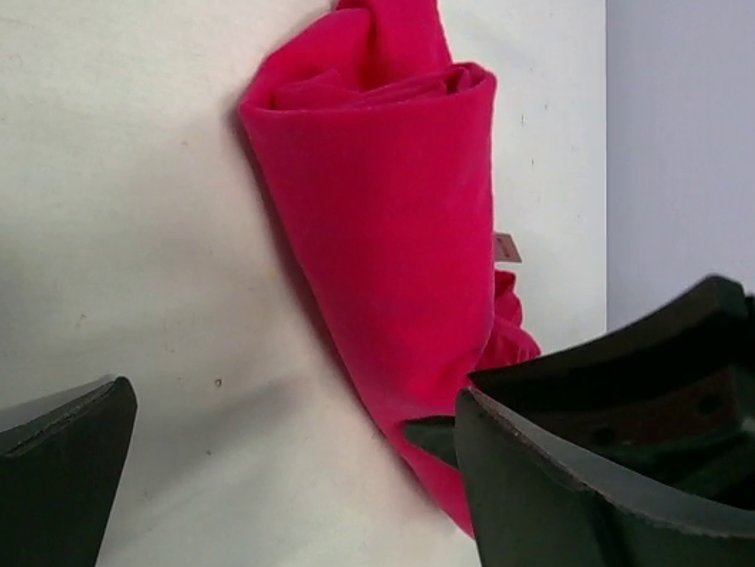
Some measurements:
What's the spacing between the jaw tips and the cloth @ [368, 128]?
79 mm.
